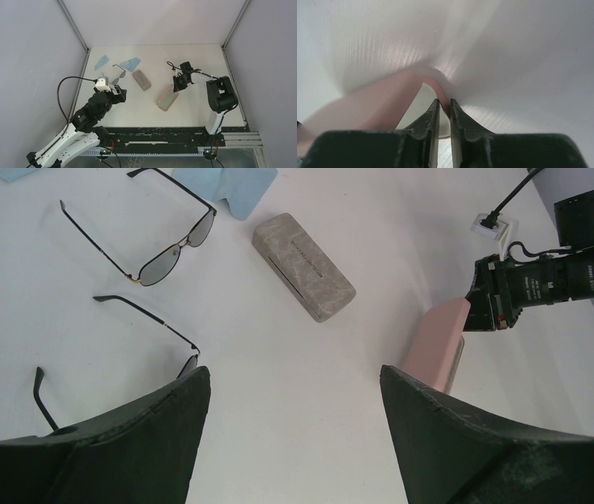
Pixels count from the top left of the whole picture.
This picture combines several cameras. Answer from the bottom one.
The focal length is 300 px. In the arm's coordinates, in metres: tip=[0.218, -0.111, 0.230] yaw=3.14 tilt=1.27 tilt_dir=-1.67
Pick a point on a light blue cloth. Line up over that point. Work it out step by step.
Light blue cloth: at (235, 185)
Spot straight below the gripper: (242, 421)
Offset right in the image ~ -0.034 m
Offset up in the image ~ 0.351 m
Image right, in the arm's axes = (cos(yaw), sin(yaw)) = (cos(3.14), sin(3.14)) = (-1.000, 0.002)
Image up, in the arm's axes = (-sin(yaw), cos(yaw)) = (-0.002, -1.000)
Move = offset right * image right + offset up * image up = -0.034 * (-1.000, 0.002) + 0.351 * (-0.002, -1.000) = (0.033, -0.351) m
Target = tip + move = (0.218, -0.111) + (0.033, -0.351) = (0.251, -0.462) m
Length of the move = sqrt(0.033**2 + (-0.351)**2) = 0.353 m
Lined up already (within 0.02 m)? 0.353 >= 0.02, so no
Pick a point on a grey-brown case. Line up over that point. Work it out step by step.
Grey-brown case: at (302, 266)
Spot straight below the gripper: (242, 421)
Offset right in the image ~ 0.066 m
Offset up in the image ~ 0.201 m
Image right, in the arm's axes = (cos(yaw), sin(yaw)) = (cos(3.14), sin(3.14)) = (-1.000, 0.002)
Image up, in the arm's axes = (-sin(yaw), cos(yaw)) = (-0.002, -1.000)
Move = offset right * image right + offset up * image up = 0.066 * (-1.000, 0.002) + 0.201 * (-0.002, -1.000) = (-0.066, -0.201) m
Target = tip + move = (0.218, -0.111) + (-0.066, -0.201) = (0.152, -0.312) m
Length of the move = sqrt((-0.066)**2 + (-0.201)**2) = 0.212 m
Lined up already (within 0.02 m)? 0.212 >= 0.02, so no
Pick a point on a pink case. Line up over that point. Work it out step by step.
Pink case: at (436, 345)
Spot straight below the gripper: (242, 421)
Offset right in the image ~ 0.246 m
Offset up in the image ~ 0.098 m
Image right, in the arm's axes = (cos(yaw), sin(yaw)) = (cos(3.14), sin(3.14)) = (-1.000, 0.002)
Image up, in the arm's axes = (-sin(yaw), cos(yaw)) = (-0.002, -1.000)
Move = offset right * image right + offset up * image up = 0.246 * (-1.000, 0.002) + 0.098 * (-0.002, -1.000) = (-0.246, -0.098) m
Target = tip + move = (0.218, -0.111) + (-0.246, -0.098) = (-0.028, -0.209) m
Length of the move = sqrt((-0.246)**2 + (-0.098)**2) = 0.265 m
Lined up already (within 0.02 m)? 0.265 >= 0.02, so no
